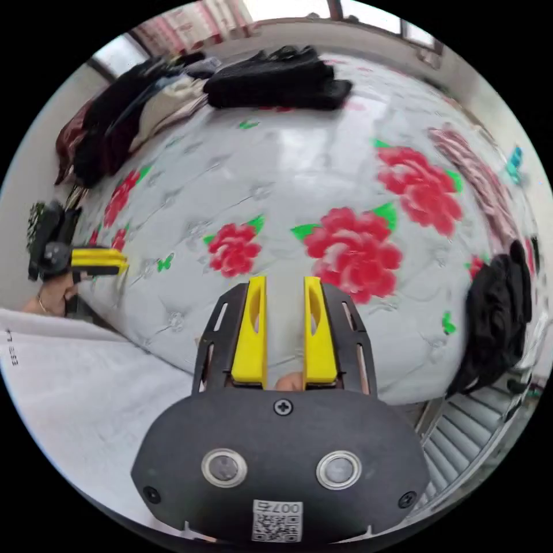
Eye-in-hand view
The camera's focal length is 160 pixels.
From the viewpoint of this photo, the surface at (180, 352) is 23 cm away.
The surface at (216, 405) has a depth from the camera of 4 cm.
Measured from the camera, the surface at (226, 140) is 28 cm away.
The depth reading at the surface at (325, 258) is 22 cm.
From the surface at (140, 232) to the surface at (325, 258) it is 40 cm.
